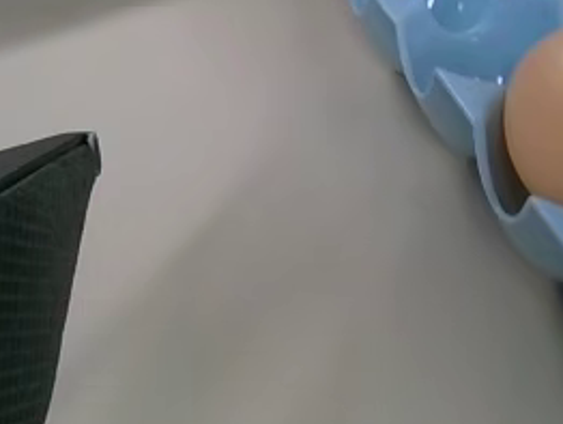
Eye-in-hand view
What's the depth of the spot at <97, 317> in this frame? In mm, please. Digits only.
180
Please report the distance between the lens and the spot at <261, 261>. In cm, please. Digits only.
19.4
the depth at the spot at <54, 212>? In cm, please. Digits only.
9.1
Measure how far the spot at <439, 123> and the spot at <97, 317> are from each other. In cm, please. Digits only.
9.5
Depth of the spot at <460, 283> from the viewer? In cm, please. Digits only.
19.1
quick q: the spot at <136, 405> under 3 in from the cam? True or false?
False
